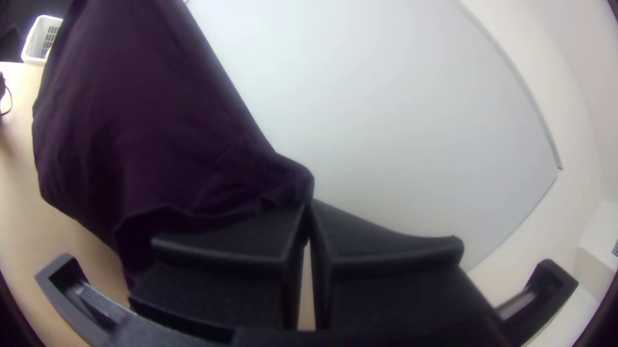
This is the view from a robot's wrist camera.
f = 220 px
The range from the camera to the point at (385, 21) is 56 cm.
Of the point at (228, 54) and the point at (403, 113), the one nearer the lens is the point at (403, 113).
As far as I can tell, the point at (341, 137) is 62 cm from the camera.
In the real scene, the point at (403, 113) and the point at (385, 21) are separated by 28 cm, point to point.
The distance between the lens and the point at (413, 99) is 56 cm.
distance from the point at (387, 51) to the point at (228, 54) is roughly 53 cm
